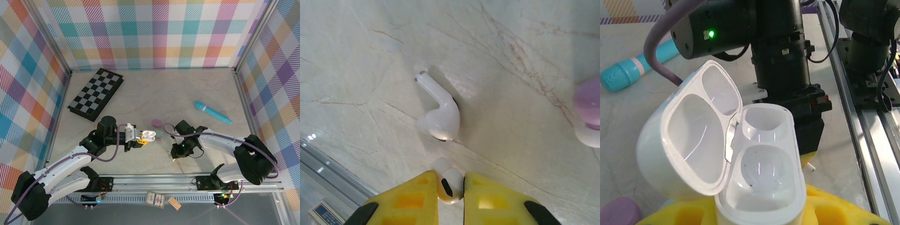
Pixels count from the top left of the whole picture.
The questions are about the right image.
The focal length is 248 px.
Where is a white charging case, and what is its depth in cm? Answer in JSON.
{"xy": [763, 175], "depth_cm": 6.7}
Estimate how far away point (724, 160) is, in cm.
6.5
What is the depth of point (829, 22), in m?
0.58
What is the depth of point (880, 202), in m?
0.27
